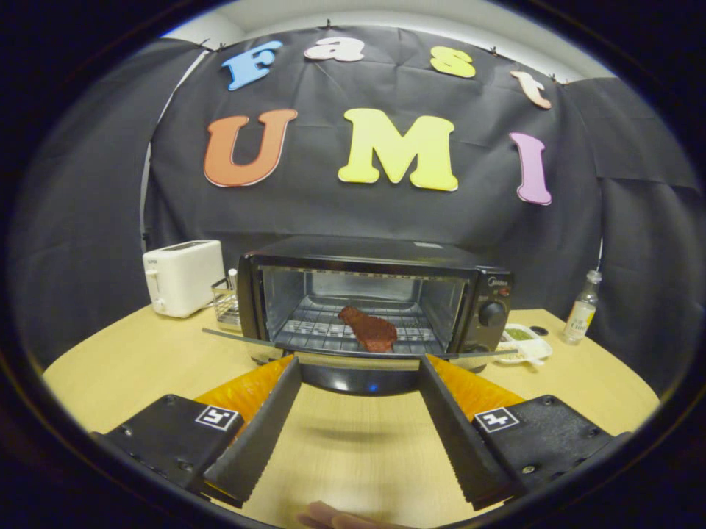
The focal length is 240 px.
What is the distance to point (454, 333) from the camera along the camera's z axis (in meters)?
0.271

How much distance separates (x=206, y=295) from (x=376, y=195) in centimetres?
54.4

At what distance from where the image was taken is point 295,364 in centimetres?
13.1

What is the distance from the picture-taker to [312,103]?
57.4 centimetres

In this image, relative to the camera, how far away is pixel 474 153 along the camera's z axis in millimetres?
594

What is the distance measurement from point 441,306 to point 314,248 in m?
0.210

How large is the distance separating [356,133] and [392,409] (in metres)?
0.751

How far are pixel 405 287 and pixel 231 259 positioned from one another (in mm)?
515

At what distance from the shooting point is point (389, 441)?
187mm

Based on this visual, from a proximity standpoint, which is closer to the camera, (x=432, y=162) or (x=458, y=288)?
(x=458, y=288)

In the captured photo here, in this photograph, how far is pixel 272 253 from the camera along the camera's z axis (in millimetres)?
277

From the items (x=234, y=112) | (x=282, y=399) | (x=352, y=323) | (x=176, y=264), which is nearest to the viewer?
(x=282, y=399)

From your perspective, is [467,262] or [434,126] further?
[434,126]

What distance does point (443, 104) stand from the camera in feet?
1.881

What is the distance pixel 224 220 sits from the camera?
0.636m

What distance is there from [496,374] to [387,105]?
854 mm

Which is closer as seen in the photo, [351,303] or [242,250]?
[351,303]

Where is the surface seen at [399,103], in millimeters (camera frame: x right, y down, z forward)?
(142, -601, 581)

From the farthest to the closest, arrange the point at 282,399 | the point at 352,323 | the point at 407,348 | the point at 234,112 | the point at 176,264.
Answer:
the point at 234,112
the point at 176,264
the point at 352,323
the point at 407,348
the point at 282,399

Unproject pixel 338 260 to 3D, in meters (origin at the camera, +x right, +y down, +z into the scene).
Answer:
(-0.016, -0.005, 0.257)

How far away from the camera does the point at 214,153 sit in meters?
0.589

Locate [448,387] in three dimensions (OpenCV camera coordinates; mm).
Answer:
(47, 71, 96)

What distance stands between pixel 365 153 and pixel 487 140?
418mm
